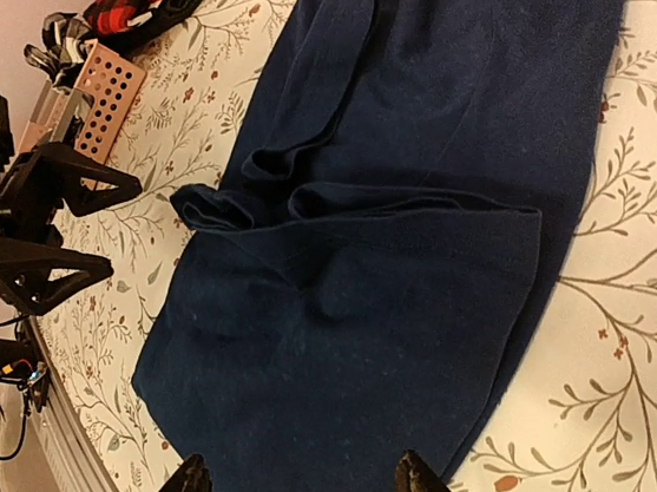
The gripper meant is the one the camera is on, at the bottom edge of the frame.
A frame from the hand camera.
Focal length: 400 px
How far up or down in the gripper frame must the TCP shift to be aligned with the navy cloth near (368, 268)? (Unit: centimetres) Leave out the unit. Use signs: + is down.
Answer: -1.1
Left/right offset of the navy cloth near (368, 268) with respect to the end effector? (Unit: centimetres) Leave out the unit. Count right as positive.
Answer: +3.1
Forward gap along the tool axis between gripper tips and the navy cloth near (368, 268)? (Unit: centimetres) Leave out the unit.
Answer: 9.7
